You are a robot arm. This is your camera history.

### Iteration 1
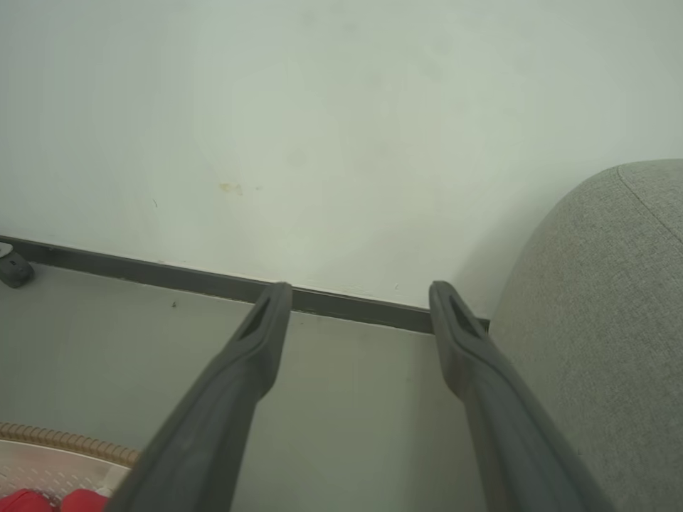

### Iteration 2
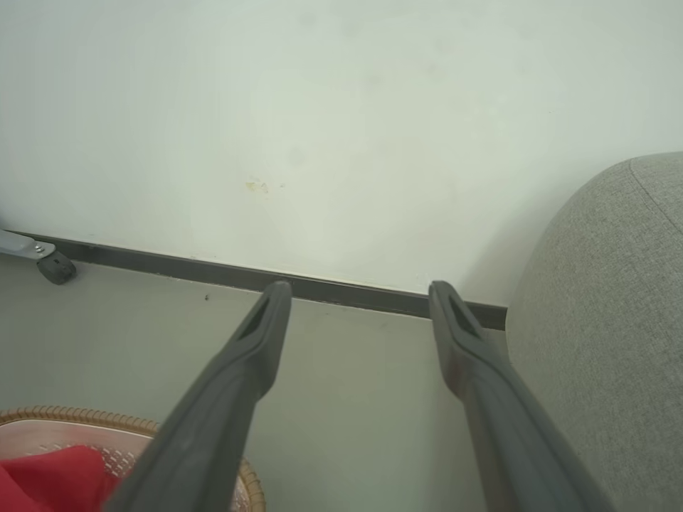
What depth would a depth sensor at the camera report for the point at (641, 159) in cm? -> about 27.3 centimeters
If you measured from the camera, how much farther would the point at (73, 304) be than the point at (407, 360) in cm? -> about 14.5 centimeters
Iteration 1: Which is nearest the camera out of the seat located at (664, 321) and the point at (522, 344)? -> the seat located at (664, 321)
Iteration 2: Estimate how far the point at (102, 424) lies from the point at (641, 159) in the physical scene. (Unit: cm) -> about 50.8 centimeters
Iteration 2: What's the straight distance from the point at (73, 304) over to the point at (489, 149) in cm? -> about 70.9 centimeters
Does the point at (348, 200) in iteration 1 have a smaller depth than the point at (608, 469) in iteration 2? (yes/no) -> no
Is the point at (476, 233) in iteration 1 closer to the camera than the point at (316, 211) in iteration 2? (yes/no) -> yes
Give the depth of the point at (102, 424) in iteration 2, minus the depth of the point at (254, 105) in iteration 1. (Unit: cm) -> -10.6 centimeters
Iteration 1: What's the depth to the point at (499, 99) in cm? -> about 33.0 centimeters
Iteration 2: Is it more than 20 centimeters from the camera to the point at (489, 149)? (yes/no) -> yes
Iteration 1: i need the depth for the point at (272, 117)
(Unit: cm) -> about 41.0 centimeters
